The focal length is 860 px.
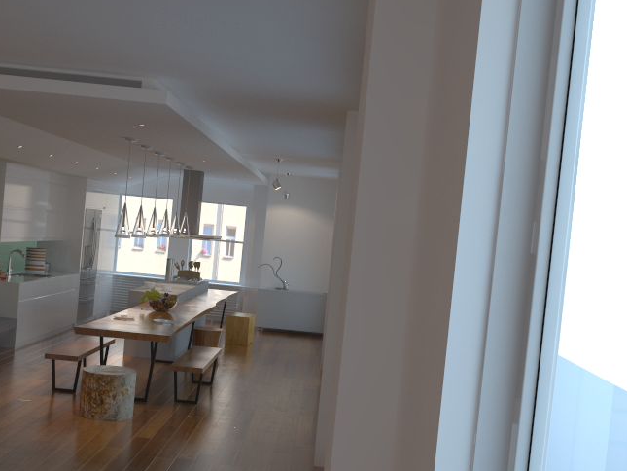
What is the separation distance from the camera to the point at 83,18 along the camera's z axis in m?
4.28

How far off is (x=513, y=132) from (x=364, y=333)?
735 mm

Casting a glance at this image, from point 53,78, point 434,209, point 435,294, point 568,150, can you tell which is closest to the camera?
point 568,150

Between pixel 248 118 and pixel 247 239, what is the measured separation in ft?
27.1

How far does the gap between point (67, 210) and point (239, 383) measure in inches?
196

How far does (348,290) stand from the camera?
1790 mm

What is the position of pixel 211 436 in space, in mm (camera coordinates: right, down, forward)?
(-851, 1675, 7155)

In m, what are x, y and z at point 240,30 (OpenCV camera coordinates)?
(-0.35, -0.98, 4.20)

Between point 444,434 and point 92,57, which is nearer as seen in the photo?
point 444,434

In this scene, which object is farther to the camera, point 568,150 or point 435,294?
point 435,294

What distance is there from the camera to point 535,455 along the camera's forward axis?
1.10m

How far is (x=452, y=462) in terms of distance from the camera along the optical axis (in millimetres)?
1172

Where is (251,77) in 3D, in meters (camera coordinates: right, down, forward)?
(-0.39, -0.99, 5.48)

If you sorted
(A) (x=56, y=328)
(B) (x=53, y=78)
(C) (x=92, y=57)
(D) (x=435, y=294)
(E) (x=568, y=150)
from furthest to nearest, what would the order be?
(A) (x=56, y=328) > (B) (x=53, y=78) > (C) (x=92, y=57) > (D) (x=435, y=294) > (E) (x=568, y=150)

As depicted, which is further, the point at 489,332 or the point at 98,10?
the point at 98,10

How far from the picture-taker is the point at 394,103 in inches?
70.3

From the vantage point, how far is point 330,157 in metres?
10.6

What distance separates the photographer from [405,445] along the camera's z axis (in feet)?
5.09

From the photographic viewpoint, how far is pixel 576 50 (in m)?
1.10

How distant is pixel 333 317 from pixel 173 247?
9.63 m

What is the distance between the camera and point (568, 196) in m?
1.07

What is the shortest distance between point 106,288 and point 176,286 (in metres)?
3.19

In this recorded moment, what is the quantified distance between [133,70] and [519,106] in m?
4.82
